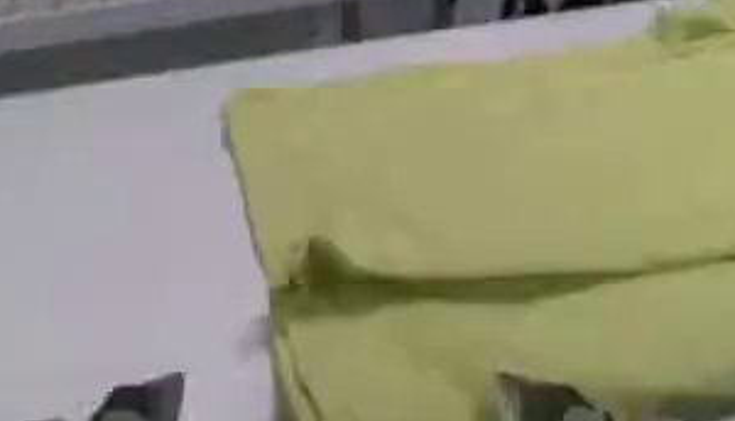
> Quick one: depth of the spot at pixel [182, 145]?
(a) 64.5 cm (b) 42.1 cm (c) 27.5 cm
b
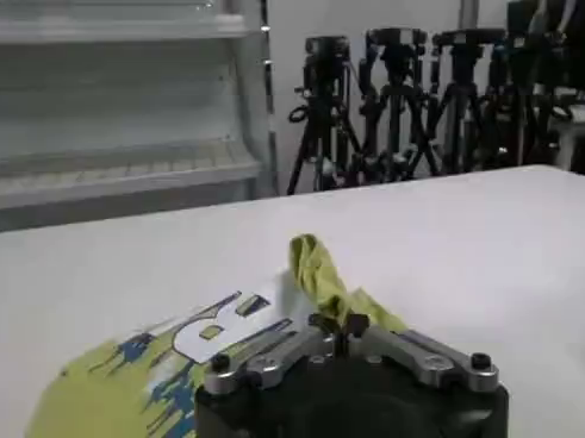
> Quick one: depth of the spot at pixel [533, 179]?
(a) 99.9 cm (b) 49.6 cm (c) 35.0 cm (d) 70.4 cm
d
